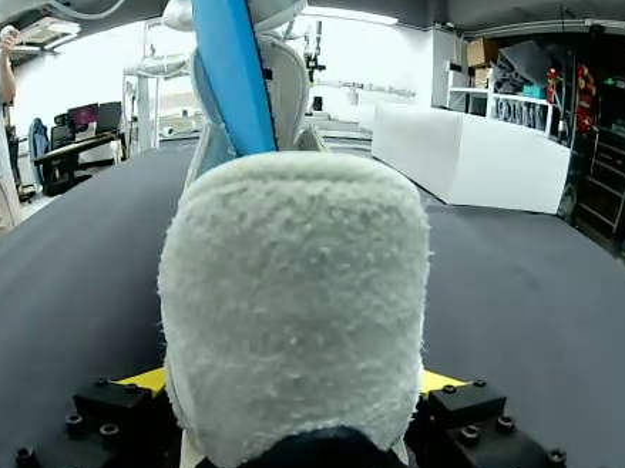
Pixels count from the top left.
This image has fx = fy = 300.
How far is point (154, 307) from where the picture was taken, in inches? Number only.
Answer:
7.0
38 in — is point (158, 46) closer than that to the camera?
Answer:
Nope
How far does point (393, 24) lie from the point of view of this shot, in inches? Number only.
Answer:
152.2
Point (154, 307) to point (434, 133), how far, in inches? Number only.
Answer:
18.1
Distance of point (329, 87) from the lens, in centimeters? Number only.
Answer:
370.6
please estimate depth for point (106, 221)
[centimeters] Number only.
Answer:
31.1
